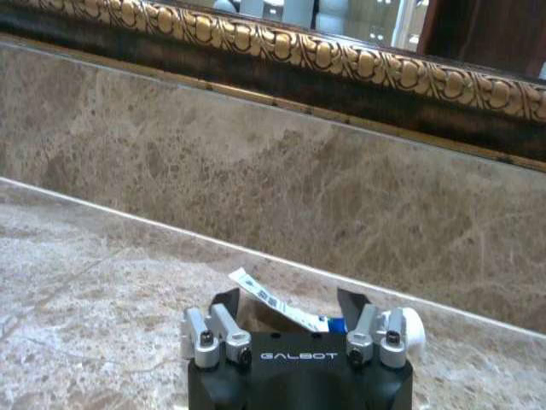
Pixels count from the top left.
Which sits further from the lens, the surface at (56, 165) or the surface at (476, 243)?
surface at (56, 165)
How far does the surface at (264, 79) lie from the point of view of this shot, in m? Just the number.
0.279
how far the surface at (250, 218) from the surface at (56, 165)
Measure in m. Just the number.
0.241
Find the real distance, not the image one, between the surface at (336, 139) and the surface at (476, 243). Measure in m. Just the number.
0.163
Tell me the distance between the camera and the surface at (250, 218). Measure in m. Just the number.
0.309
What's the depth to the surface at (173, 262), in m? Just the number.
0.271
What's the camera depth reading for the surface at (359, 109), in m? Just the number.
0.274
